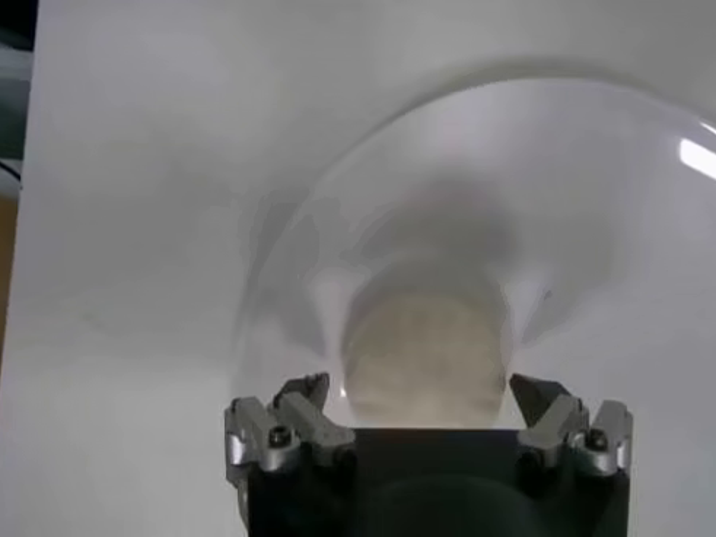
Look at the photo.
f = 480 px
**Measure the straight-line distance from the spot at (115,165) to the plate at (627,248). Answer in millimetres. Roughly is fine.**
Around 274 mm.

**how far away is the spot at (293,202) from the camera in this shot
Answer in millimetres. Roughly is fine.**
Around 256 mm.

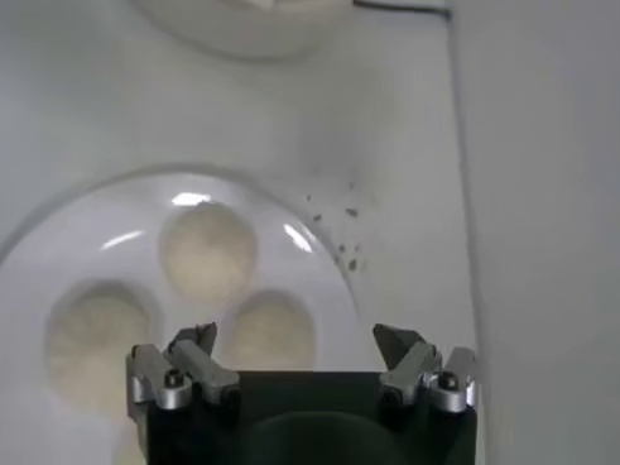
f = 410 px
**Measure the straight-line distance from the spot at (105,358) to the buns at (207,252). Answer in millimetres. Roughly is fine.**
Around 119 mm.

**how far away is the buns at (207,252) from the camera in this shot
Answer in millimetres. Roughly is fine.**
Around 361 mm.

